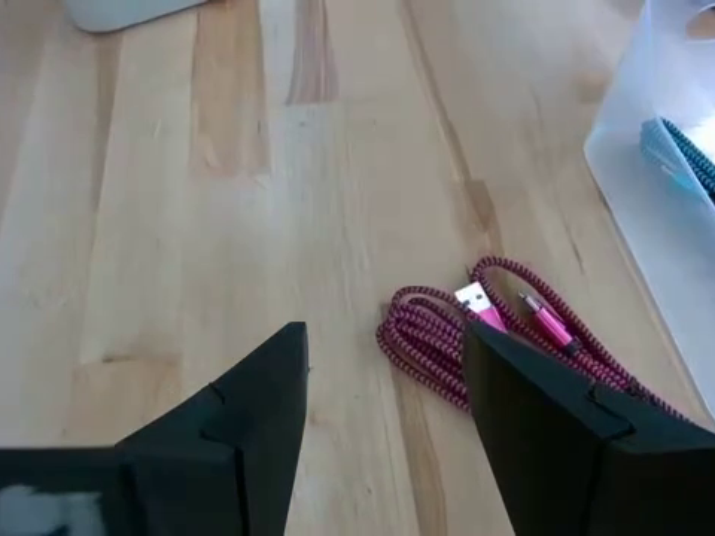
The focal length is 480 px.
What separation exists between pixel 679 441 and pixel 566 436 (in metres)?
0.01

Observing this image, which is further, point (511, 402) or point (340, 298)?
point (340, 298)

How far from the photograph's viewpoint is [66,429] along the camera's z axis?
0.627 feet

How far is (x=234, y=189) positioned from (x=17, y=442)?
144mm

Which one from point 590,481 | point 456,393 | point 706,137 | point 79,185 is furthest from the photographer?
point 706,137

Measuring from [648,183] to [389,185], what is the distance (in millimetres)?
137

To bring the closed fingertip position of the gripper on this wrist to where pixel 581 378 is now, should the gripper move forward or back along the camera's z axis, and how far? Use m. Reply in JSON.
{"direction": "back", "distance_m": 0.028}

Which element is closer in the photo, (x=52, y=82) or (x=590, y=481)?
(x=590, y=481)

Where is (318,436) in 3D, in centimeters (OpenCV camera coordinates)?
(-1.6, 6.7, 19.3)

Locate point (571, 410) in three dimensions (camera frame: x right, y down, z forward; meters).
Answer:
(0.031, 0.021, 0.071)

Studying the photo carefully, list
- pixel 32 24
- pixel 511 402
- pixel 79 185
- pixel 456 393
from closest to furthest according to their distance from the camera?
pixel 511 402, pixel 456 393, pixel 79 185, pixel 32 24

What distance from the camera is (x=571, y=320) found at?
0.21m

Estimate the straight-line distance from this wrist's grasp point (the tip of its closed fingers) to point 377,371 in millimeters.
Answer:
100

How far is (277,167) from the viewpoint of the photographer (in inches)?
10.13

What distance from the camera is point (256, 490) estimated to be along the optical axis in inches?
2.66

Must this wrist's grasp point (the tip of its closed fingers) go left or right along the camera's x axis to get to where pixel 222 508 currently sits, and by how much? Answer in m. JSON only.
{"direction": "left", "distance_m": 0.024}

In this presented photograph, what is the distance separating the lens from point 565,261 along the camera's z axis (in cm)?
23.5

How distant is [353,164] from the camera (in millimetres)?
260

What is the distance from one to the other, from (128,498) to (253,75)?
0.29 m

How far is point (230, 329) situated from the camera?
0.701 feet

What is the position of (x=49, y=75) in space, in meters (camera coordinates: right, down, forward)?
(-0.184, -0.116, 0.285)

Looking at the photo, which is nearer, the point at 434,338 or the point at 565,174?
the point at 434,338

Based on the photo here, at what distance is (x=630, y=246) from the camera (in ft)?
0.79

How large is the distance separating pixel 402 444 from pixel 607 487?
136 mm

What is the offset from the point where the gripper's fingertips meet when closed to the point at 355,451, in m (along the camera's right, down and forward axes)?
(-0.010, 0.054, 0.082)

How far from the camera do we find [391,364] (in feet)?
0.68

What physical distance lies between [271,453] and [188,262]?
171 mm
